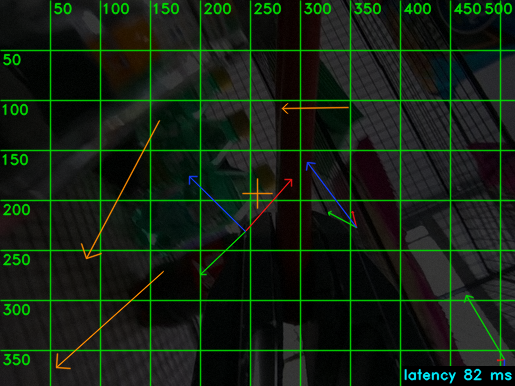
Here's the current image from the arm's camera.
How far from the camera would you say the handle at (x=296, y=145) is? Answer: 2.7 inches.
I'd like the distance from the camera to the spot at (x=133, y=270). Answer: 12.2 inches.
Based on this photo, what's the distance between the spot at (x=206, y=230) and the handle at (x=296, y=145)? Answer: 10.8 inches.
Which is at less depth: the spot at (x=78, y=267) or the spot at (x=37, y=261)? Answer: The spot at (x=37, y=261).
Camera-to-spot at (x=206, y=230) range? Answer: 13.0 inches.
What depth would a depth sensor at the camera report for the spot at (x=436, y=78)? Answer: 12.7 inches.
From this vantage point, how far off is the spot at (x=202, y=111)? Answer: 14.6 inches.
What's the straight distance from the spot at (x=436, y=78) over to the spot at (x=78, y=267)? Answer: 14.8 inches.
